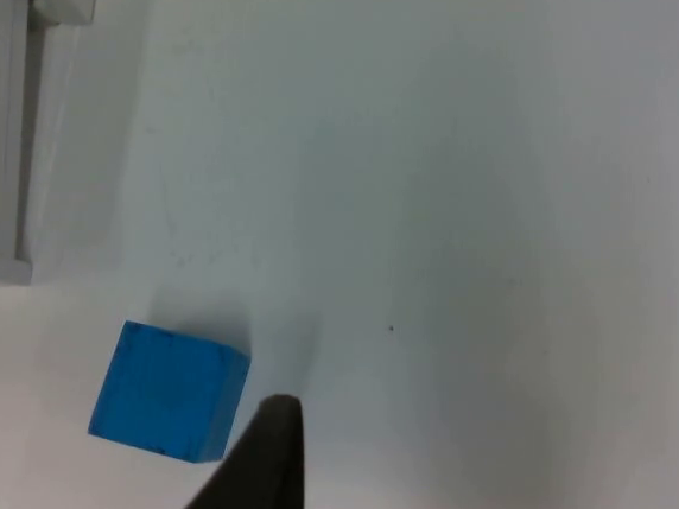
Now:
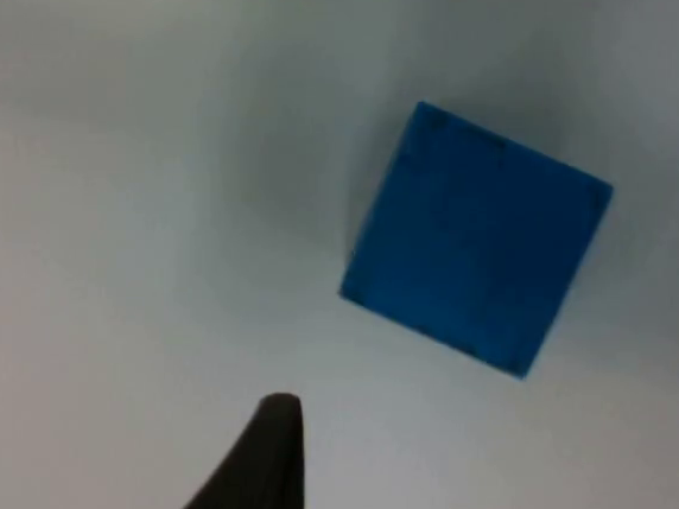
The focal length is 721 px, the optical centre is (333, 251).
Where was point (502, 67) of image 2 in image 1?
[209, 302]
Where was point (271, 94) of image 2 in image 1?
[77, 339]
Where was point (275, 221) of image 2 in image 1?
[82, 415]
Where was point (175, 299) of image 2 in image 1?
[20, 477]
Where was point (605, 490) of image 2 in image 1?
out of view
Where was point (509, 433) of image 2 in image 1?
out of view
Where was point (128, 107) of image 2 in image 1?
out of view
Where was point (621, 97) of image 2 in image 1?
[277, 308]
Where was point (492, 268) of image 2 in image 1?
[170, 402]
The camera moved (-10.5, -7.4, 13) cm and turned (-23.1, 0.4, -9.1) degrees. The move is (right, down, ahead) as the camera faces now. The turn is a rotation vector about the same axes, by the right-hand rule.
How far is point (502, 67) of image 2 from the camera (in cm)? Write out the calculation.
Same point in image 1: (209, 302)
Lens distortion: small
Corrected for the turn = (209, 302) rotated by (23.1, -0.4, 9.1) degrees = (213, -20)
Parallax in x = 213 − 502 = -289 px
Pixels from centre = 213 − 333 = -120 px
Depth = (focal length × move right − pixels from centre × move ahead) ÷ parallax = (721 × (-10.5) − (-120) × 13) ÷ (-289) = (-7570.5 − (-1560)) ÷ (-289) = -6010.5 ÷ (-289) = 20.8 cm
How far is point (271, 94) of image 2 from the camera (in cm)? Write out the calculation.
Same point in image 1: (77, 339)
Lens distortion: small
Corrected for the turn = (77, 339) rotated by (23.1, -0.4, 9.1) degrees = (72, -2)
Parallax in x = 72 − 271 = -199 px
Pixels from centre = 72 − 333 = -261 px
Depth = (focal length × move right − pixels from centre × move ahead) ÷ parallax = (721 × (-10.5) − (-261) × 13) ÷ (-199) = (-7570.5 − (-3393)) ÷ (-199) = -4177.5 ÷ (-199) = 21.0 cm
